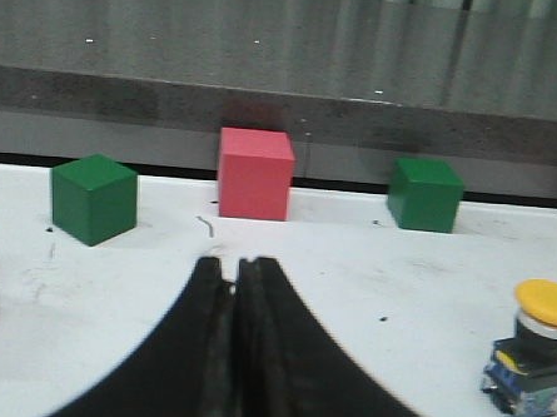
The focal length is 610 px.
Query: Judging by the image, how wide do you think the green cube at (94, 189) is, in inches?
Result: Around 2.5 in across.
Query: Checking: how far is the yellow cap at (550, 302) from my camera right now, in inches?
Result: Close to 13.2 in.
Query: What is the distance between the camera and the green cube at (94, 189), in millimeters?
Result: Close to 444 mm.
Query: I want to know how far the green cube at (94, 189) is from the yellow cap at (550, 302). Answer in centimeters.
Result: approx 30.0 cm
